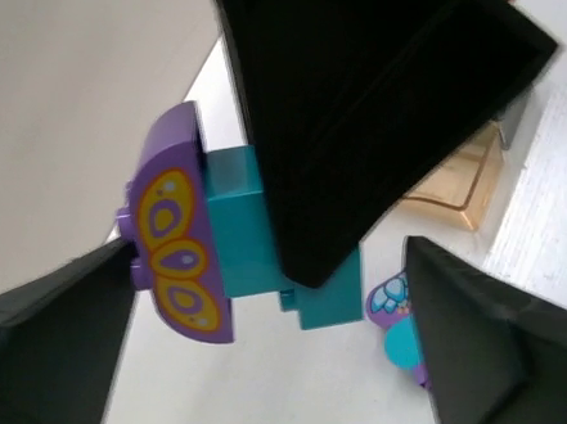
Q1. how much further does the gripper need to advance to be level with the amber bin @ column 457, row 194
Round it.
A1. 8 inches

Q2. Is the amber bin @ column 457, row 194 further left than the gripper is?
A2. no

